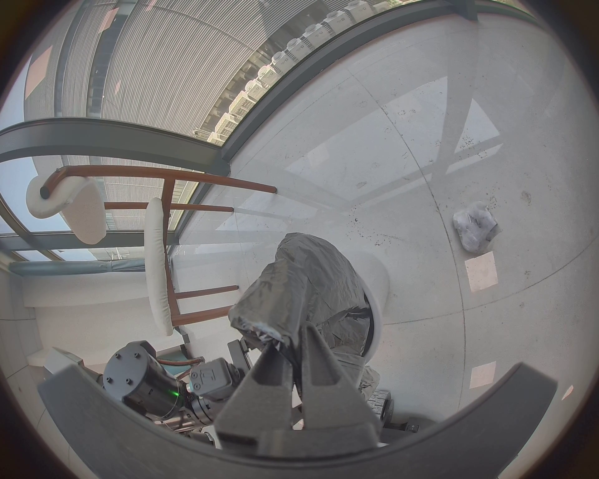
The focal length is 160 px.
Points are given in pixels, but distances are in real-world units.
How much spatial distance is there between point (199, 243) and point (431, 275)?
1.428 meters

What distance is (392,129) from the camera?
0.352 m

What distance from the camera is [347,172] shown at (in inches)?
17.58

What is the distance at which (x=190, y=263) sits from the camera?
1.369 metres

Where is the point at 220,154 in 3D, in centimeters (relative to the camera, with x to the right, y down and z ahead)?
(-46.6, -51.4, 83.1)

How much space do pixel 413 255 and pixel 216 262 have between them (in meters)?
1.047

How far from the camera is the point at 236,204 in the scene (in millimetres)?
811

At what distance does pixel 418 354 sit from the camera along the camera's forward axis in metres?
0.321

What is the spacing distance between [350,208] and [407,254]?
0.654 feet

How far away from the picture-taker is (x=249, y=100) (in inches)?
23.71

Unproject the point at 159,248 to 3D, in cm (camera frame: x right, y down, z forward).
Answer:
(-31.1, 1.7, 29.0)

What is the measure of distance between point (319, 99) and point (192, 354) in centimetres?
298.6

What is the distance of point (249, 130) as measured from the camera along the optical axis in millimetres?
696

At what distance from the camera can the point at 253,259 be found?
0.732 meters

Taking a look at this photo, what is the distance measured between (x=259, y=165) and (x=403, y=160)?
591 millimetres

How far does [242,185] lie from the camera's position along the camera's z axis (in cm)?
51.9

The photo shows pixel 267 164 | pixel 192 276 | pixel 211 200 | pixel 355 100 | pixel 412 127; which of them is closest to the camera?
pixel 412 127

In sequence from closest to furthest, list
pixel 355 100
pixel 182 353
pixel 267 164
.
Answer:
1. pixel 355 100
2. pixel 267 164
3. pixel 182 353

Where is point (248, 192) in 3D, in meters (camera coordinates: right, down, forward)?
(-0.245, -0.239, 0.747)

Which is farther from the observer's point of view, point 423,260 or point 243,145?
point 243,145

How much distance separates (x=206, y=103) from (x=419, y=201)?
0.934 meters

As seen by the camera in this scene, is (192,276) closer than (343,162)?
No

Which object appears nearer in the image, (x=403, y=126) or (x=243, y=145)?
(x=403, y=126)
